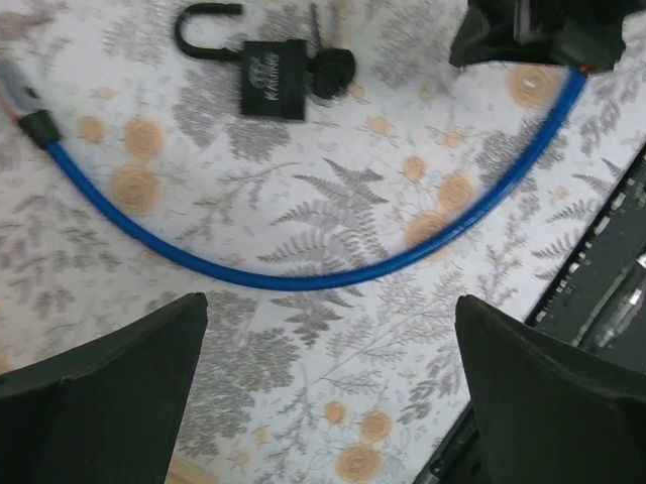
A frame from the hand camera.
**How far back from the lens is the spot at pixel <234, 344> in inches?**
14.4 inches.

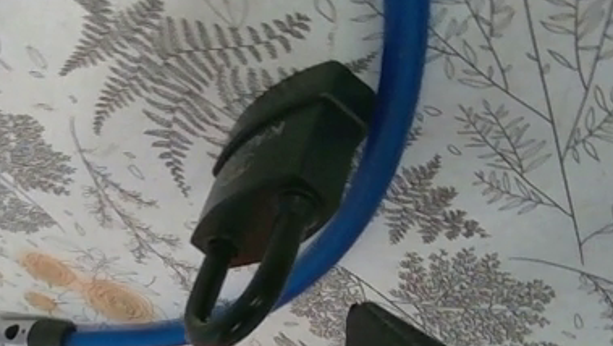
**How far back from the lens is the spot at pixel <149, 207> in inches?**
11.3 inches.

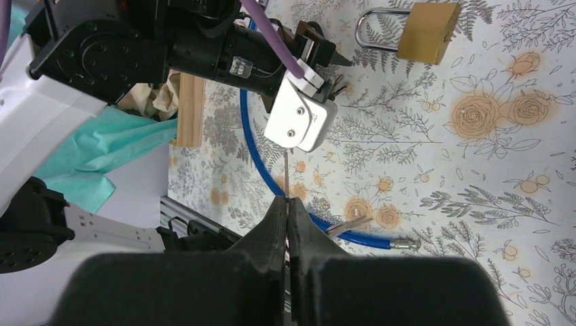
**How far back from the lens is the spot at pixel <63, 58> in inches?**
7.6 inches.

